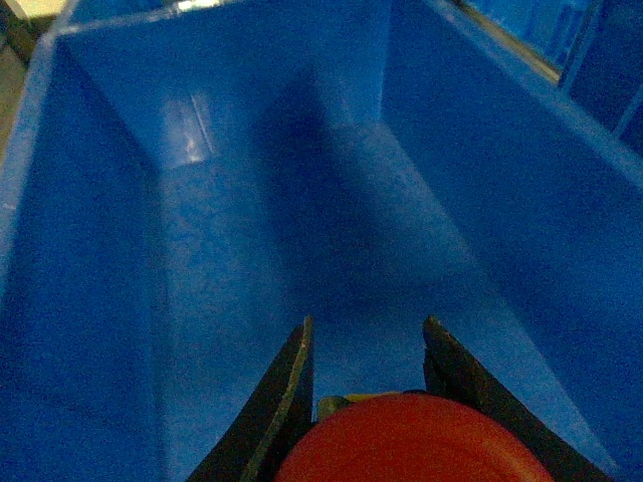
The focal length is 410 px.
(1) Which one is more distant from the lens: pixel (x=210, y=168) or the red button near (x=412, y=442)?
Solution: pixel (x=210, y=168)
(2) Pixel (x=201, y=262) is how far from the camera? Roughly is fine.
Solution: roughly 16 inches
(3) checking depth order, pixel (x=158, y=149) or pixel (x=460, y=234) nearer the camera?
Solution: pixel (x=460, y=234)
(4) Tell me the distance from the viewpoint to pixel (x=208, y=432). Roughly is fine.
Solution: roughly 12 inches
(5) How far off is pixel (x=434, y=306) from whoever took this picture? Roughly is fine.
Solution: roughly 14 inches
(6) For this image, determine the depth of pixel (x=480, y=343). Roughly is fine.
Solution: roughly 13 inches
